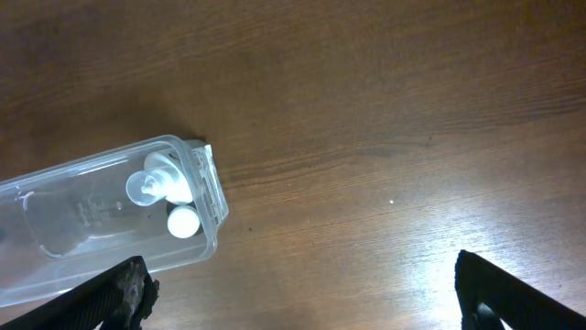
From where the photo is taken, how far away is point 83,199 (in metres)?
0.414

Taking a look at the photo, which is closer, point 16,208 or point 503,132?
point 503,132

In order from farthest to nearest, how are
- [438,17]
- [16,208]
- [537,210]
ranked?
[16,208], [537,210], [438,17]

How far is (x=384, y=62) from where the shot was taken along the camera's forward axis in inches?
13.93

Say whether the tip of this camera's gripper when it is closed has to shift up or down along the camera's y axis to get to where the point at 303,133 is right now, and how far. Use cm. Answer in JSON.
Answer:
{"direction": "up", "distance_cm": 7.3}

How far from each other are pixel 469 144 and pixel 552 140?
0.317 feet

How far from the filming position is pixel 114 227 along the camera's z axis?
0.417 meters

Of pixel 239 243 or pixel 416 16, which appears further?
pixel 239 243

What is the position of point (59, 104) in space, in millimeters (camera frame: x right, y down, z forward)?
(-309, -80, 394)

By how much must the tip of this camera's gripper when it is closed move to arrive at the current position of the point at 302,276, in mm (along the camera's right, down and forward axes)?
(17, 120, 313)

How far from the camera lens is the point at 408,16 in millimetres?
343

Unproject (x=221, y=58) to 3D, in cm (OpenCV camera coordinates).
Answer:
(-8.6, -13.1, 36.7)

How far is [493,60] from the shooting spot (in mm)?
344

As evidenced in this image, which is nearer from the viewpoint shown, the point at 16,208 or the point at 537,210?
the point at 537,210

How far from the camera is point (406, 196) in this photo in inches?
14.90

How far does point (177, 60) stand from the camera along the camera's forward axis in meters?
0.372

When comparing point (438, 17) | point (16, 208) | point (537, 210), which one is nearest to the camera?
point (438, 17)

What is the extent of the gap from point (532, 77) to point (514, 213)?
0.166 metres

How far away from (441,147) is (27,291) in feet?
2.059

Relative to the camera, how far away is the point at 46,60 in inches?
15.16

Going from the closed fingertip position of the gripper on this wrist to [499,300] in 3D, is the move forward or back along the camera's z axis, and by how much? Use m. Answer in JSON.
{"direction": "back", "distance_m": 0.021}

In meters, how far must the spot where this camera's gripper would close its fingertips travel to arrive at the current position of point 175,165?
0.239

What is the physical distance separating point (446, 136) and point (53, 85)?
51.1 cm

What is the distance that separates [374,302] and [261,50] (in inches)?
14.37

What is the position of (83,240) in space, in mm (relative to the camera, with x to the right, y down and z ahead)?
(-298, 111, 425)

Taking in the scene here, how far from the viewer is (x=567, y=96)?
0.345 metres

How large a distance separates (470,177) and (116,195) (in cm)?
46.7
